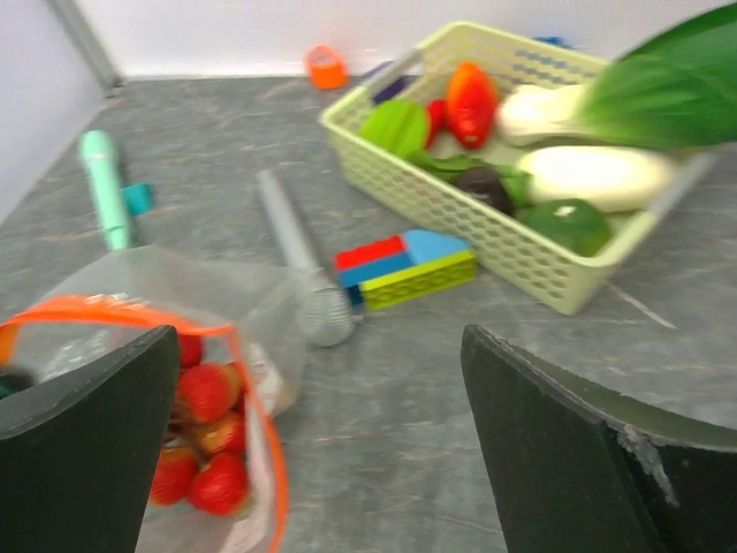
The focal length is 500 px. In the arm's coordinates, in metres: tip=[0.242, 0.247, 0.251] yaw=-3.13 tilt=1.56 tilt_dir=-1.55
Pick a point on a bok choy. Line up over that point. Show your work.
Bok choy: pixel (708, 86)
Spot straight below the gripper: (406, 522)
Offset right in the image ≈ 0.232 m
Offset up in the image ≈ 0.215 m
Image right, in the arm's axes = (cos(yaw), sin(yaw)) = (cos(-3.13), sin(-3.13)) = (-1.000, -0.012)
Image up, in the arm's axes = (-sin(yaw), cos(yaw)) = (0.012, -1.000)
Move = offset right × image right + offset up × image up = 0.232 × (-1.000, -0.012) + 0.215 × (0.012, -1.000) = (-0.229, -0.218) m
Target = tip + move = (0.242, 0.247) + (-0.229, -0.218) = (0.013, 0.029) m
Length of the move = √((-0.229)² + (-0.218)²) = 0.316 m
Lined up to begin with (within 0.02 m)? 0.316 ≥ 0.02, so no
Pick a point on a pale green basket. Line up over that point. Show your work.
Pale green basket: pixel (562, 277)
Spot straight below the gripper: (406, 522)
Offset right in the image ≈ 0.133 m
Offset up in the image ≈ 0.145 m
Image right, in the arm's axes = (cos(yaw), sin(yaw)) = (cos(-3.13), sin(-3.13)) = (-1.000, -0.012)
Image up, in the arm's axes = (-sin(yaw), cos(yaw)) = (0.012, -1.000)
Move = offset right × image right + offset up × image up = 0.133 × (-1.000, -0.012) + 0.145 × (0.012, -1.000) = (-0.131, -0.147) m
Target = tip + move = (0.242, 0.247) + (-0.131, -0.147) = (0.111, 0.100) m
Length of the move = √((-0.131)² + (-0.147)²) = 0.197 m
Lined up to begin with (within 0.02 m)? 0.197 ≥ 0.02, so no
